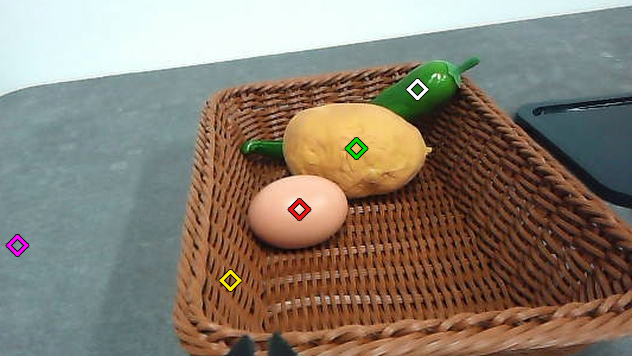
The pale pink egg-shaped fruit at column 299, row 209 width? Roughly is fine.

Around 2 inches

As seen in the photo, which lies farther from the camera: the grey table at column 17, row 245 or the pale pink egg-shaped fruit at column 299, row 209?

The grey table

